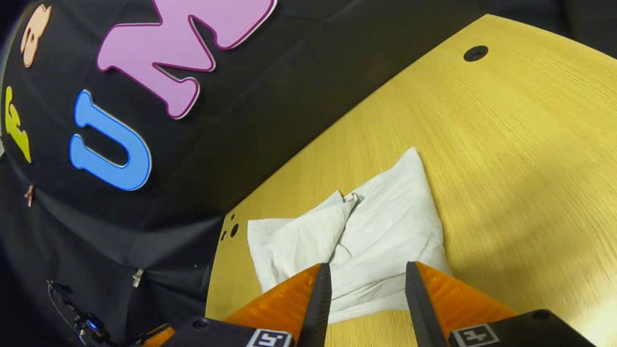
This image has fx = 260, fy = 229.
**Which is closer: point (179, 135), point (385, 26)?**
point (385, 26)

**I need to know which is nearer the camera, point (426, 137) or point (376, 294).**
point (376, 294)

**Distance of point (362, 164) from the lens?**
approx. 469 mm

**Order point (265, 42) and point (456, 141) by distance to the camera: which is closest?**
point (456, 141)

